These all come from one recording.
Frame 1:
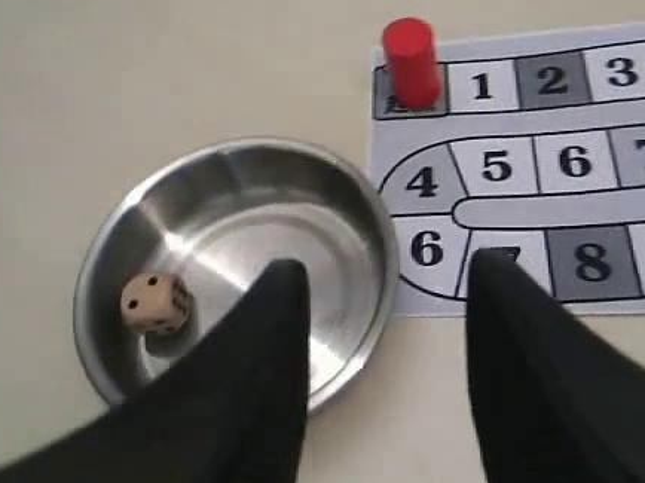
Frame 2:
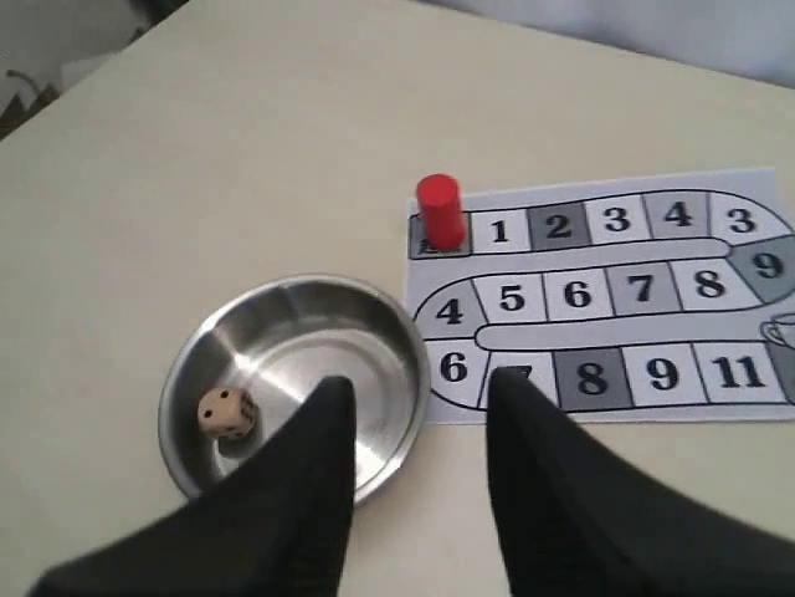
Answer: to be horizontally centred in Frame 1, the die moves right.
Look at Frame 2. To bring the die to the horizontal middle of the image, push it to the right.
